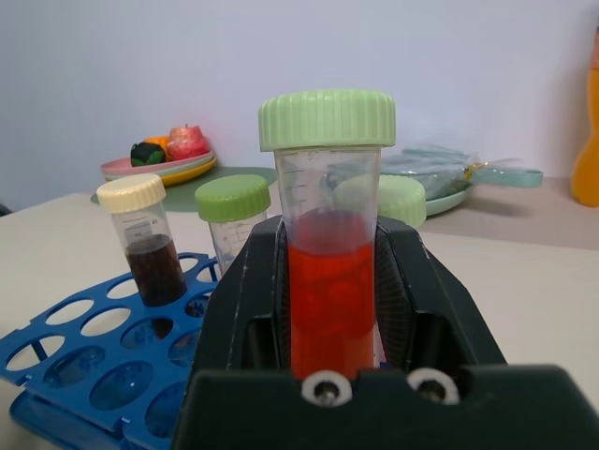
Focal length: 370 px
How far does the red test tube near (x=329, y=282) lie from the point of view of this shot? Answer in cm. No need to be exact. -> around 9 centimeters
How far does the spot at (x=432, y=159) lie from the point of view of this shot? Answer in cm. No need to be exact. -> around 43 centimeters
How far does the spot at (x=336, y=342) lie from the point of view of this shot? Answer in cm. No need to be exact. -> around 9 centimeters
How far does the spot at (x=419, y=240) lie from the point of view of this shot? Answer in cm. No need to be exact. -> around 8 centimeters
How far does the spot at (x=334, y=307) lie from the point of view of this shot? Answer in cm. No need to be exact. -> around 9 centimeters
